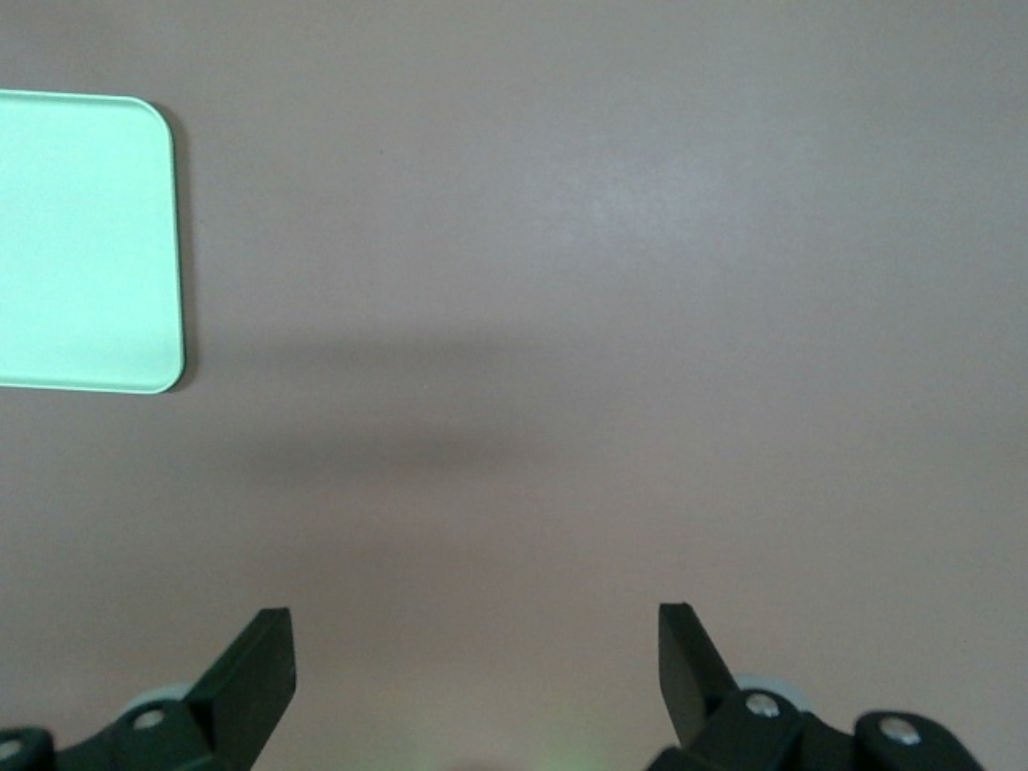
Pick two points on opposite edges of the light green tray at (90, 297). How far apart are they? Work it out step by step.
True size ≈ 26.7 cm
Edge pixels: (92, 97), (92, 389)
Apparent size = 389 − 97 = 292 px
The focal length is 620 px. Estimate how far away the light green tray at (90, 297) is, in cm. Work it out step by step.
Depth = focal length × true size ÷ apparent size = 620 × 26.7 ÷ 292 = 56.7 cm
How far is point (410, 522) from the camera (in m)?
0.624
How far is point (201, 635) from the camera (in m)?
0.658
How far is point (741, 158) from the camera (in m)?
0.543
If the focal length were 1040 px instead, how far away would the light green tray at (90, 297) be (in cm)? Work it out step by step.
Depth = focal length × true size ÷ apparent size = 1040 × 26.7 ÷ 292 = 95.1 cm
